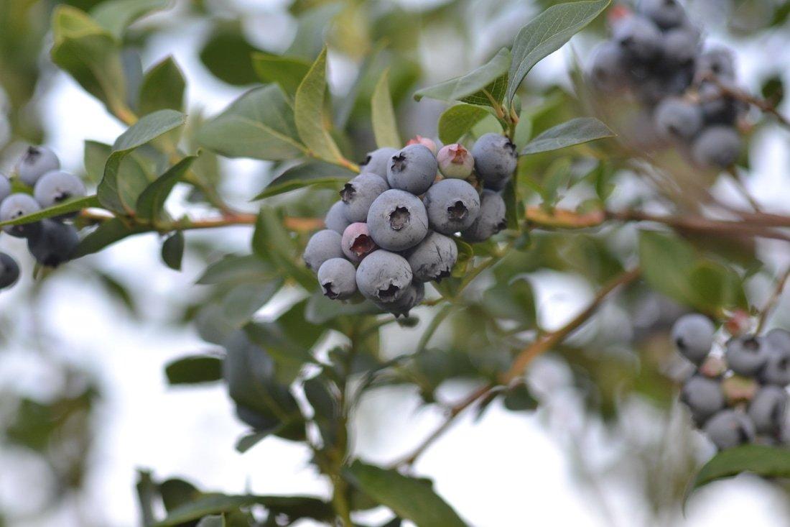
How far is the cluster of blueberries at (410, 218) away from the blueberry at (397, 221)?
0.003 meters.
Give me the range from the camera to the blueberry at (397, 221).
0.293 meters.
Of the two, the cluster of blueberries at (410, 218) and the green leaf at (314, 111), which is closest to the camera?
The cluster of blueberries.
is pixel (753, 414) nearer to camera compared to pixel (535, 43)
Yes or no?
No.
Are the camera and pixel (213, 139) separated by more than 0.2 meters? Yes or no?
Yes.
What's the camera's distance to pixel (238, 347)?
0.395 meters.
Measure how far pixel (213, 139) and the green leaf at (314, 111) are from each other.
0.035 meters.
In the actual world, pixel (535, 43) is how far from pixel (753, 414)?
0.150 meters.
